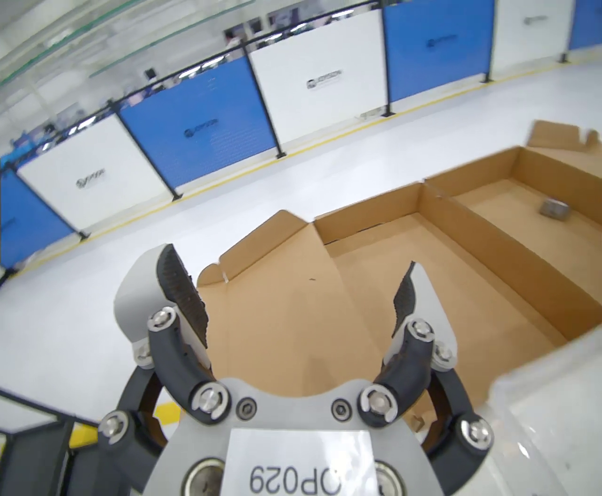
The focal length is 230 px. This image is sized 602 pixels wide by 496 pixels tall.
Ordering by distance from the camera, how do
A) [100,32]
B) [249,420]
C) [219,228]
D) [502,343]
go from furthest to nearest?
1. [100,32]
2. [219,228]
3. [502,343]
4. [249,420]

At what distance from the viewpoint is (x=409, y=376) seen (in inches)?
2.70

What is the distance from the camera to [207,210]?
7.673 ft

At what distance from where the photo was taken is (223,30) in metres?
2.698

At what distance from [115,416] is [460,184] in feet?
1.848

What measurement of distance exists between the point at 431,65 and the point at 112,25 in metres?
4.239

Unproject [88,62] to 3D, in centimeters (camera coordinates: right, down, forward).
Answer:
(-302.4, -281.4, 296.7)

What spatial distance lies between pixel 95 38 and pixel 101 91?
708mm

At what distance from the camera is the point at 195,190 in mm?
2814

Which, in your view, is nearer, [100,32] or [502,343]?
[502,343]

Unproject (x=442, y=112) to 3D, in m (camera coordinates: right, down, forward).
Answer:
(1.611, -1.510, 2.312)

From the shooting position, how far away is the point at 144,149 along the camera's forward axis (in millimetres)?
2624

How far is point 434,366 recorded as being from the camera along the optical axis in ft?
0.259

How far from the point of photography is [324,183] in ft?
6.577

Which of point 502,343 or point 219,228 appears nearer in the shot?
point 502,343

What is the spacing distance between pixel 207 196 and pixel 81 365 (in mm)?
1916

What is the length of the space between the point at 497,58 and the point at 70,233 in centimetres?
573.3

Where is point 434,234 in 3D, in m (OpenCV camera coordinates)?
(0.249, -0.031, 0.389)

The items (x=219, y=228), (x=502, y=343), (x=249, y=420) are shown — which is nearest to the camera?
(x=249, y=420)

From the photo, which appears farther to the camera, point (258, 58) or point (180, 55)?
point (180, 55)

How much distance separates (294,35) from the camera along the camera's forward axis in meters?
2.128

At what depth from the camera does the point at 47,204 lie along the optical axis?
8.353ft

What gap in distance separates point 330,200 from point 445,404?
1799 millimetres
